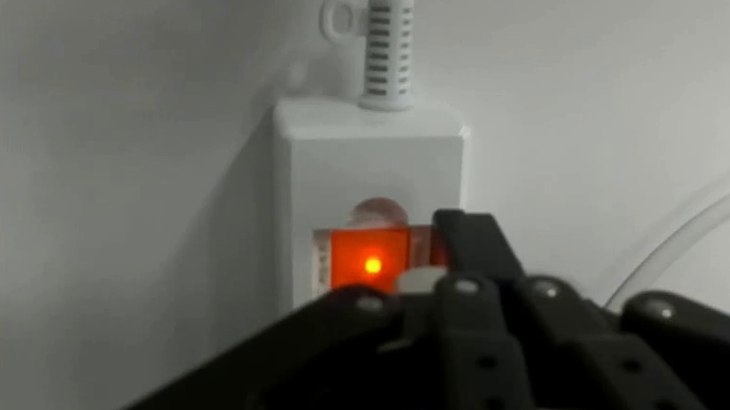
Seen from the camera, point (523, 200) lies at a depth of 233mm.
The nearer to the camera, of point (278, 131) and point (202, 300), is point (278, 131).
The z-distance from the camera to point (336, 49) is 204mm.
Along the camera's viewing axis, point (214, 249) is 220mm out.
